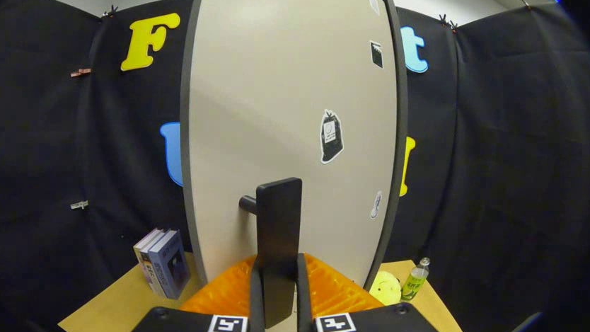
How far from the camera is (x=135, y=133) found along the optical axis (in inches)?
29.36

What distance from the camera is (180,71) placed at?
0.718m

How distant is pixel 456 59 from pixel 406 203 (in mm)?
893

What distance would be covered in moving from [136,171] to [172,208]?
227 millimetres

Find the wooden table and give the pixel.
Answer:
(122, 311)

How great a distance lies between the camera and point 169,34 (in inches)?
26.67

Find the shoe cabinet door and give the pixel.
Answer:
[283, 105]

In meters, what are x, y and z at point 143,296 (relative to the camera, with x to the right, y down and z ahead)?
(-0.487, 0.502, 0.519)

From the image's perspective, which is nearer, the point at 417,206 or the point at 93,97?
the point at 93,97

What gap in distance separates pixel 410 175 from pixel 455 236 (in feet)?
1.481

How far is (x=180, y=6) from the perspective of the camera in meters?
0.651

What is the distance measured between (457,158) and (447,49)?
63.6cm

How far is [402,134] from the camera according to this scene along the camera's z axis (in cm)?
36.5

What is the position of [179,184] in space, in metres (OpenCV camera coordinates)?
(-0.435, 0.083, 0.797)

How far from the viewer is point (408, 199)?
99.2 cm

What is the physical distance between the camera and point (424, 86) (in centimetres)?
87.8

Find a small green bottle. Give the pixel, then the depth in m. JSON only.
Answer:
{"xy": [416, 279], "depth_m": 0.551}

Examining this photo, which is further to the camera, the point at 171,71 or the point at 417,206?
the point at 417,206

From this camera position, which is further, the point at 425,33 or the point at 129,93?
the point at 425,33

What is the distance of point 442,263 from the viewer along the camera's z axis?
3.074 ft
